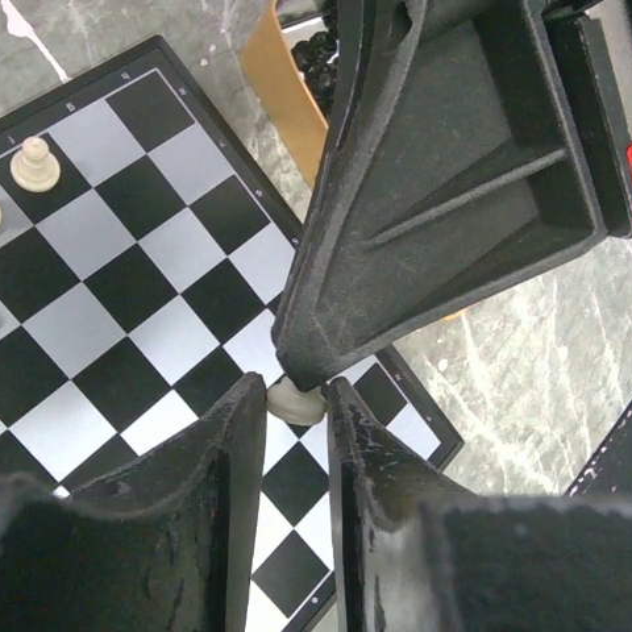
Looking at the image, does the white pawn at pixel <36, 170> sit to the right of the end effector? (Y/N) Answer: N.
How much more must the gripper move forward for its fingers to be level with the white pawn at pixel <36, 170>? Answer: Along where the gripper points, the separation between its tips and the white pawn at pixel <36, 170> is 12.0 cm.
